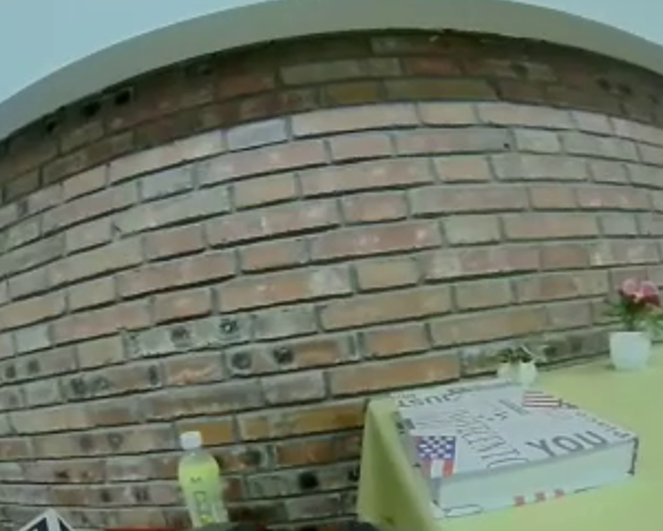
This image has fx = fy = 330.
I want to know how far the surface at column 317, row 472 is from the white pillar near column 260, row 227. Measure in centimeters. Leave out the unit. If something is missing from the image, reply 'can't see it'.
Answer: can't see it
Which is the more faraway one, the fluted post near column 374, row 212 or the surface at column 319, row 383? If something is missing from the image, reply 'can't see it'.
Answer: can't see it
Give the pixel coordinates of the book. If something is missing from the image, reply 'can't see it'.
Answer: column 518, row 439
